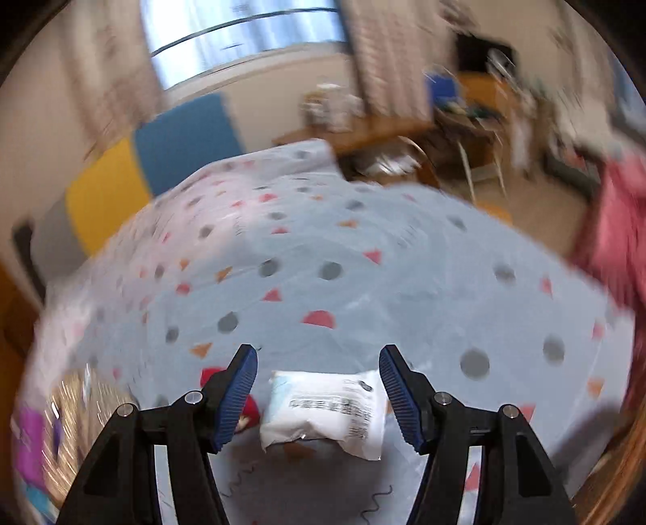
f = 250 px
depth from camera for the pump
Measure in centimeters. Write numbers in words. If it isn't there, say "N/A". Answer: N/A
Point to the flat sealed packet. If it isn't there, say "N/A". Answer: 323,408
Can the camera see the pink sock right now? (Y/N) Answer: N
